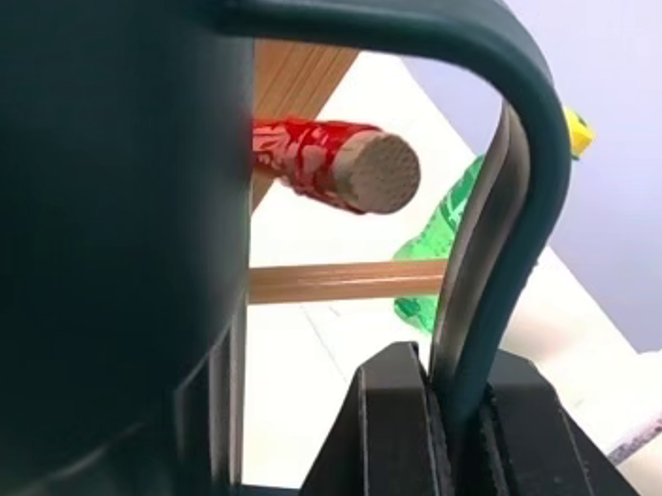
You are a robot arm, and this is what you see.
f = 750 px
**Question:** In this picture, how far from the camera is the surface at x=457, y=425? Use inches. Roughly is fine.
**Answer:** 3 inches.

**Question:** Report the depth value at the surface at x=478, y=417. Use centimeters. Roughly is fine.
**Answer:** 7 centimeters.

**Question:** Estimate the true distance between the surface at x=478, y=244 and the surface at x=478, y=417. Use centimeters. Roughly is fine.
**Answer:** 2 centimeters.

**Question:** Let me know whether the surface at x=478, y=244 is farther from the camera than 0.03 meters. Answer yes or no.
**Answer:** Yes.

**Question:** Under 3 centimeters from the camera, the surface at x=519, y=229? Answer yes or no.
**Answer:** No.

